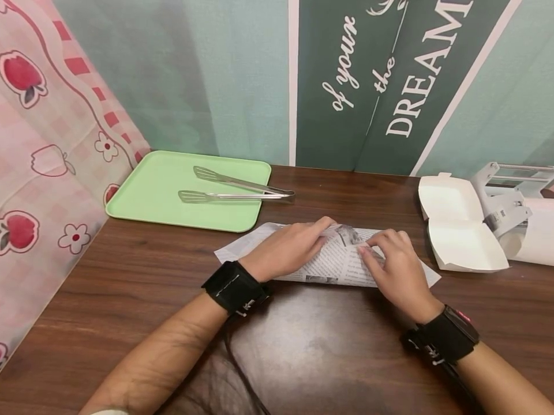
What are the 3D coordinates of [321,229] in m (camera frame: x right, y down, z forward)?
(0.067, 0.036, 0.393)

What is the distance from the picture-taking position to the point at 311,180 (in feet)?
2.086

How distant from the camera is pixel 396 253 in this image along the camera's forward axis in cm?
36.3

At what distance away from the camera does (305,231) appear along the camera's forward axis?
1.276 ft

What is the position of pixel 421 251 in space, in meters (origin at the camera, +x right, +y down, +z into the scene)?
(0.284, 0.096, 0.498)

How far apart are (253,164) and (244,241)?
0.215m

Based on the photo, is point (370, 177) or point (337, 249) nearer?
point (337, 249)

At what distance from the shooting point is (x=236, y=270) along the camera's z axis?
1.193ft

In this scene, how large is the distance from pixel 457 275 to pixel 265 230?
1.235 feet

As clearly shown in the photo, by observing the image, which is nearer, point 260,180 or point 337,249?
point 337,249

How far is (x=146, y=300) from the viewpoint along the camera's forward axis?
1.529 ft

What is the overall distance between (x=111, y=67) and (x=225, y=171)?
0.909ft

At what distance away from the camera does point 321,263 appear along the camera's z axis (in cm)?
43.4

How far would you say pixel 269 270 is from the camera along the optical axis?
0.360 m

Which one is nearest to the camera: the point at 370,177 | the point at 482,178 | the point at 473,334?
the point at 473,334

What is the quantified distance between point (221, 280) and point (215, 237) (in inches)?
7.53

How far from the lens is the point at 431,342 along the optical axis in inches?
13.10

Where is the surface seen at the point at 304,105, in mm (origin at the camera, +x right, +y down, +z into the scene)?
(54, -224, 523)

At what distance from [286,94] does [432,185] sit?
375mm

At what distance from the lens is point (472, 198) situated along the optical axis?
53.4 centimetres

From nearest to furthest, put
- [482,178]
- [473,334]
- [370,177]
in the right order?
[473,334] → [482,178] → [370,177]

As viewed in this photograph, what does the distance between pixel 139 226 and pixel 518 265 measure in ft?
2.481
